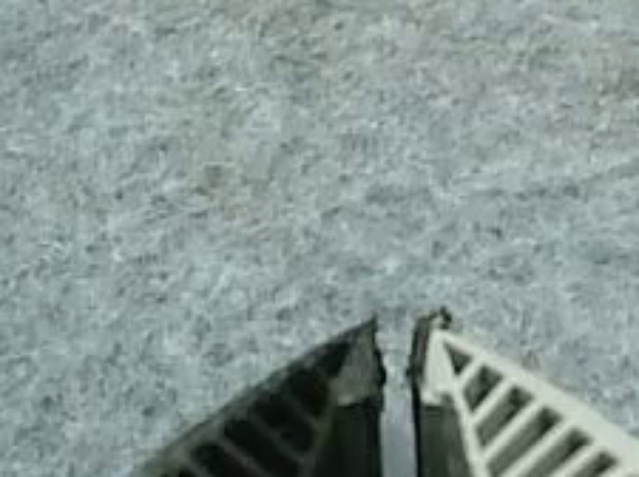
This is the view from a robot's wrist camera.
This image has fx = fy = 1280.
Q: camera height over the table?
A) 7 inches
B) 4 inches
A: A) 7 inches
